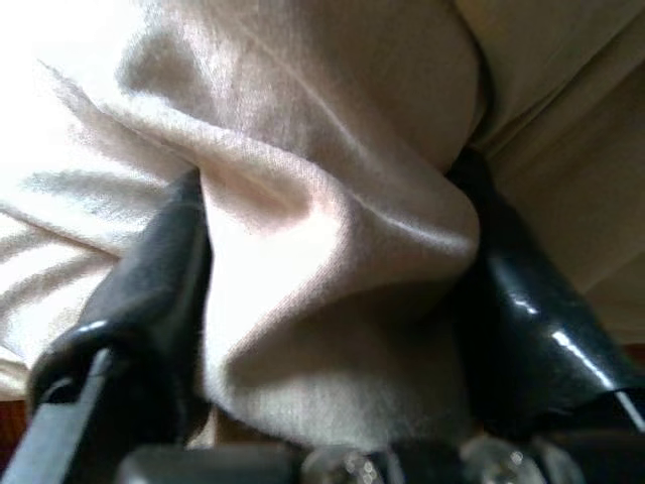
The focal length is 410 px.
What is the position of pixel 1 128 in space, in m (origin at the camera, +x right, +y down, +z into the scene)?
(-0.072, -0.025, 0.091)

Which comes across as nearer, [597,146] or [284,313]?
[284,313]

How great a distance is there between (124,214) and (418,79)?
0.197 ft

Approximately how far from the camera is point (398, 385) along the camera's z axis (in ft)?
0.190

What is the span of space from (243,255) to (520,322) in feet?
0.129

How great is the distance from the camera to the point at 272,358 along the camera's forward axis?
0.179 feet

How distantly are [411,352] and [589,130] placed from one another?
58 mm

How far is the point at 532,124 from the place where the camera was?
3.07 inches

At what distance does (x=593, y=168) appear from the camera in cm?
8.4

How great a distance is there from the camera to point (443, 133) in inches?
2.67

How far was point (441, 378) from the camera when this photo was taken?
6.1 cm

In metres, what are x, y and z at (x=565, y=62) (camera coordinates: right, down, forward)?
(0.041, -0.029, 0.068)

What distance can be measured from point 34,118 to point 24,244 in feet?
0.091

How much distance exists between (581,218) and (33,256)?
11.9cm

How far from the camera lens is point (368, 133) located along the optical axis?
5.8 cm

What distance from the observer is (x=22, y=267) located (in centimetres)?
8.8

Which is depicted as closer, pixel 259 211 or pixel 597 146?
pixel 259 211

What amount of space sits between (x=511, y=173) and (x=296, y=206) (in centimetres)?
5.3

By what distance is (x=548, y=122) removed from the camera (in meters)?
0.078

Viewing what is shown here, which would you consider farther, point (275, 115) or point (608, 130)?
point (608, 130)

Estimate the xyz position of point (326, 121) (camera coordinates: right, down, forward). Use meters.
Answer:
(0.001, -0.016, 0.057)
